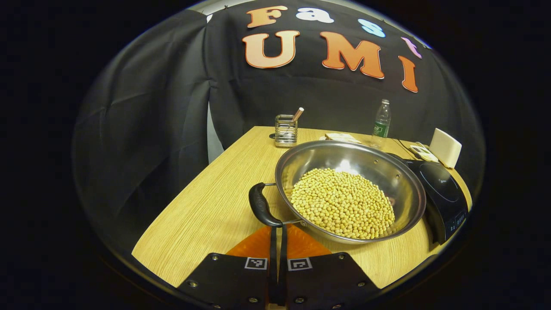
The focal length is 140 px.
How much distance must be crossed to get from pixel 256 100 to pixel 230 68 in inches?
12.52

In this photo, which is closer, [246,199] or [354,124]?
[246,199]

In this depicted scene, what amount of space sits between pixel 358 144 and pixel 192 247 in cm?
43.9

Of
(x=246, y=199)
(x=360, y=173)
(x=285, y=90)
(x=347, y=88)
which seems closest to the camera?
(x=246, y=199)

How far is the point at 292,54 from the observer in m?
0.519

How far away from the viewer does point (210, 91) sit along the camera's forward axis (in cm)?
69.3

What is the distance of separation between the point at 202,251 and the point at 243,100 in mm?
837

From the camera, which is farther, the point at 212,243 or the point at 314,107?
the point at 314,107

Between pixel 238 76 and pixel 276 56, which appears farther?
pixel 238 76

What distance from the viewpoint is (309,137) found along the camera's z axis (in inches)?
21.57

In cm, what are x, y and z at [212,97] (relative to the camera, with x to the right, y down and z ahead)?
(-39.4, -42.5, 71.6)

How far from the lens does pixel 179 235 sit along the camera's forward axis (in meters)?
0.154

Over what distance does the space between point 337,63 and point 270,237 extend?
793 mm

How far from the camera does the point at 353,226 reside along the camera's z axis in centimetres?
16.6

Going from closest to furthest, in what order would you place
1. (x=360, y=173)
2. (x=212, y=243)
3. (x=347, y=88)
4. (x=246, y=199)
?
(x=212, y=243)
(x=246, y=199)
(x=360, y=173)
(x=347, y=88)

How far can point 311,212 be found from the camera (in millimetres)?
202

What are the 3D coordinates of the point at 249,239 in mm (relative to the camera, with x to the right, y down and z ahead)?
(-24, 84, 103)

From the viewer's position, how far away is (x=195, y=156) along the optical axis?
2.350 ft

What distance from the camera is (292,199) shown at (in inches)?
9.09

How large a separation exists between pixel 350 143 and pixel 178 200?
17.37 inches

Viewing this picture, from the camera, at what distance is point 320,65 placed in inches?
20.30

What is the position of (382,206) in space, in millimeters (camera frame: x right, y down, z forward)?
(210, 108, 193)

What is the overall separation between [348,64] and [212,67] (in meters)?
0.788
